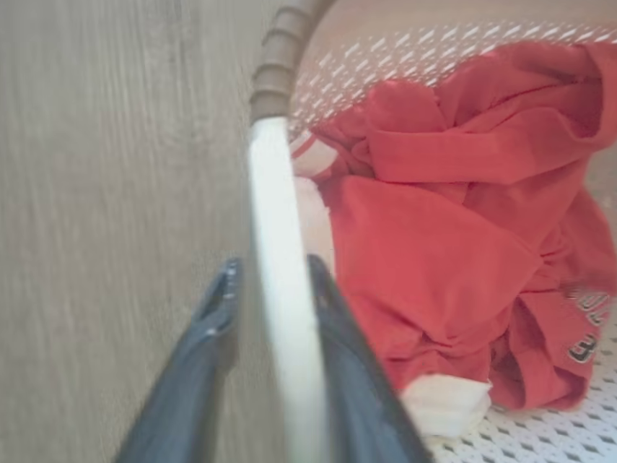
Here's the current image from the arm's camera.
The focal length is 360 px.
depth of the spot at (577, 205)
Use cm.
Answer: Looks like 26.3 cm.
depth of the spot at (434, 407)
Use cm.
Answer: Looks like 20.9 cm.
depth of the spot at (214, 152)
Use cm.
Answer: Looks like 23.3 cm.
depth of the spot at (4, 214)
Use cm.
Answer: Looks like 19.4 cm.
